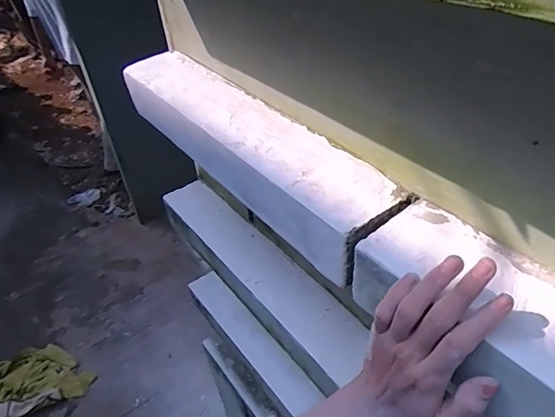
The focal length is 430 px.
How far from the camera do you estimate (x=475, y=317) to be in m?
0.285

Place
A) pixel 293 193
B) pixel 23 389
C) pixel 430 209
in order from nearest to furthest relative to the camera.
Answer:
1. pixel 430 209
2. pixel 293 193
3. pixel 23 389

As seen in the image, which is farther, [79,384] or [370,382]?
[79,384]

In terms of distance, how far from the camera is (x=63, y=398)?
1670 mm

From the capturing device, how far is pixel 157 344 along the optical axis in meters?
1.868

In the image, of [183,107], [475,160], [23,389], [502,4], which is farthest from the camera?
[23,389]

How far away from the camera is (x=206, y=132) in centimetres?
54.1

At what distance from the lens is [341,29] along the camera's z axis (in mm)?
379

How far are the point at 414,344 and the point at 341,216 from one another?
127 millimetres

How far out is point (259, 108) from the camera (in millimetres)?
558

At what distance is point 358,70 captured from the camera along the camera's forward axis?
0.393 meters

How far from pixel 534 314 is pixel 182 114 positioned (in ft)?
1.474

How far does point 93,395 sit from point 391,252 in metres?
1.721

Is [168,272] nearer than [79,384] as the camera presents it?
No

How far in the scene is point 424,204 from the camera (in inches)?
15.58

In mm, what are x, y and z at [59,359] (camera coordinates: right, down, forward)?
(-908, 631, 1796)

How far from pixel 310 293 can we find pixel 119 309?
62.19 inches

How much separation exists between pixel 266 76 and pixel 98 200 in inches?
96.38

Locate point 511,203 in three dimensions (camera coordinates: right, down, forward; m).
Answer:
(0.178, -0.004, 0.327)

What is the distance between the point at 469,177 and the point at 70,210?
2.490 m

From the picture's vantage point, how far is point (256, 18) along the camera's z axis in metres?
0.509

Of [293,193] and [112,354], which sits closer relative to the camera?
[293,193]

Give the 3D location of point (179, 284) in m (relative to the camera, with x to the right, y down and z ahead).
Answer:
(-0.477, 0.366, 2.088)
